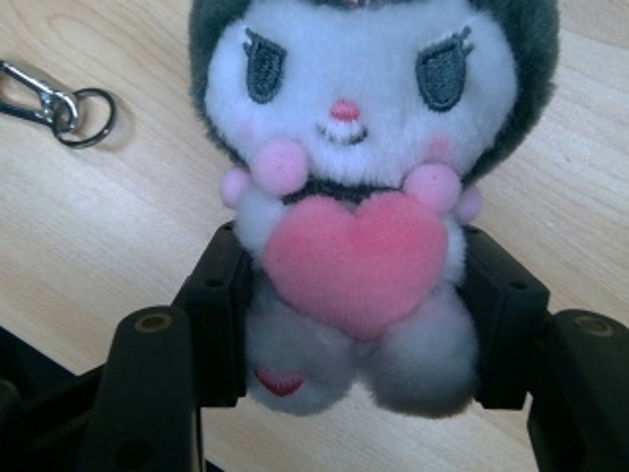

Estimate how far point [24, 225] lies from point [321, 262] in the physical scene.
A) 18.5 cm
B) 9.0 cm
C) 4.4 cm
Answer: A) 18.5 cm
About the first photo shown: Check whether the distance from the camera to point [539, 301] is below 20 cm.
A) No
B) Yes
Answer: B) Yes
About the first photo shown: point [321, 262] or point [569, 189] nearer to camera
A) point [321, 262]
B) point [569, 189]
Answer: A) point [321, 262]
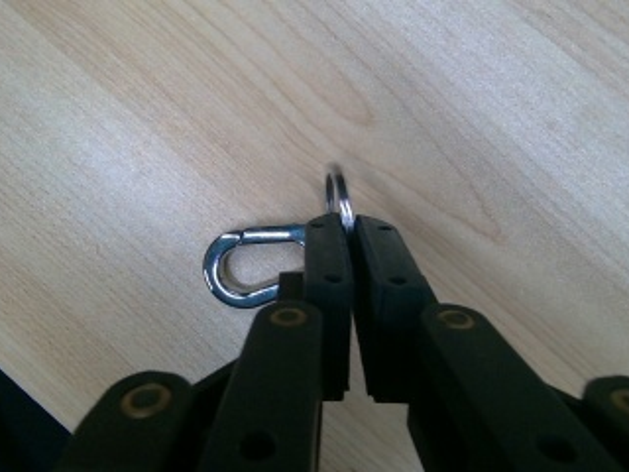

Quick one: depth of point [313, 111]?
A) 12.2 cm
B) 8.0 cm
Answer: A) 12.2 cm
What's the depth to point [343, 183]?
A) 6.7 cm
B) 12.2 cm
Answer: B) 12.2 cm
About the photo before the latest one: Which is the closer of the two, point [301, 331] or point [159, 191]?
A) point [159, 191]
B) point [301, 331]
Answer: B) point [301, 331]
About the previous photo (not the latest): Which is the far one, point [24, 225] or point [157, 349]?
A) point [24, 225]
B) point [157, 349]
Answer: A) point [24, 225]
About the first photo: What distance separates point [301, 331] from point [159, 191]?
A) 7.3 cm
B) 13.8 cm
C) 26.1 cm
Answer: B) 13.8 cm
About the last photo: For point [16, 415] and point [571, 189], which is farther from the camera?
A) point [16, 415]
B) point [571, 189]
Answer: A) point [16, 415]
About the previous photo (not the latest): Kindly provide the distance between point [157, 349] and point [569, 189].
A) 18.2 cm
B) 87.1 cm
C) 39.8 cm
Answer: A) 18.2 cm
